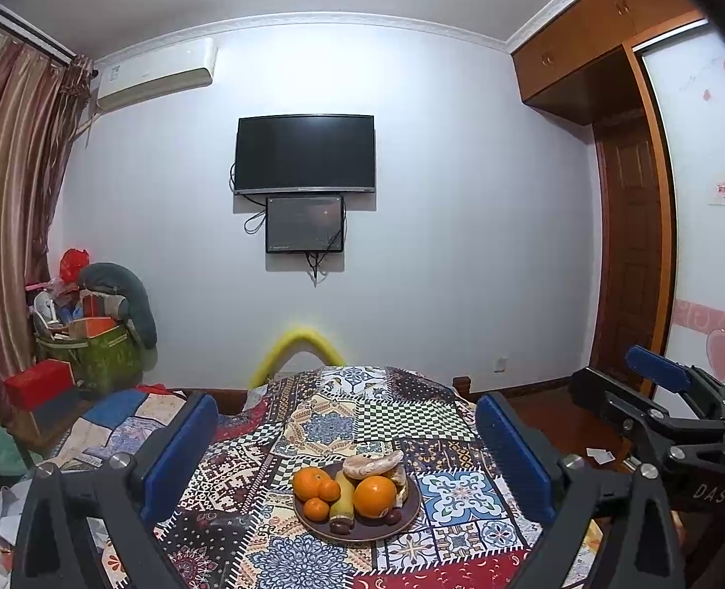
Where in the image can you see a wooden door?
(633, 252)

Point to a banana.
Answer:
(343, 502)

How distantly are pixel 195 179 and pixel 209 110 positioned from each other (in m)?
0.426

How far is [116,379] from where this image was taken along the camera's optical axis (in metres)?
1.178

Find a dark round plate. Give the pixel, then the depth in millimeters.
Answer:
(372, 529), 344 millimeters

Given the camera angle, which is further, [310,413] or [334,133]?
[334,133]

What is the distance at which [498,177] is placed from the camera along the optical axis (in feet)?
5.482

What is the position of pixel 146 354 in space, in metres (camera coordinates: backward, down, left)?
(-1.510, 0.347, 1.272)

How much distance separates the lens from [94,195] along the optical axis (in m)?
1.328

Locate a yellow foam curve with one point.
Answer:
[301,335]

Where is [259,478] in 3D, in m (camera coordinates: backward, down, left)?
(-0.435, 0.305, 0.168)

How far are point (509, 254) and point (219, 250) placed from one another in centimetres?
165.9

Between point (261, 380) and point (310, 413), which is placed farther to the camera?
point (261, 380)

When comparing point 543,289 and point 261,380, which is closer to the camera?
point 261,380

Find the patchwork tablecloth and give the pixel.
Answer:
[317,563]

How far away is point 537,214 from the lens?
68.55 inches

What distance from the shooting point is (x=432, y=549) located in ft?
0.991

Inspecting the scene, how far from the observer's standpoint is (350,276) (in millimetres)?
1636

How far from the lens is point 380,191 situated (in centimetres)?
159.2

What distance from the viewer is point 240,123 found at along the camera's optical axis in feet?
4.499

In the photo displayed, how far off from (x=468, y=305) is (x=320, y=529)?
159.4 centimetres

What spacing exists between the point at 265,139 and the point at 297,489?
1.532 metres
